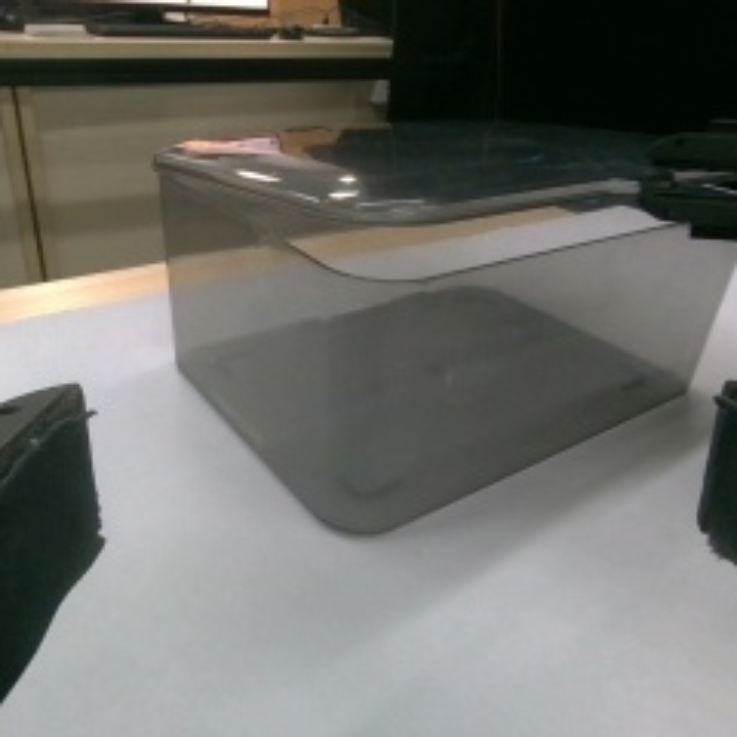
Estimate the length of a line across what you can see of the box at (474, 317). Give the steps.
Physical size ≈ 25.4 cm
Edges: (175, 347), (722, 293)
Apparent size = √((722 − 175)² + (347 − 293)²) = 550 px
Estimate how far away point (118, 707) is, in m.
0.178
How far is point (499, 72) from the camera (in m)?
1.427
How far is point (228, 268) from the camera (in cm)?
25.4
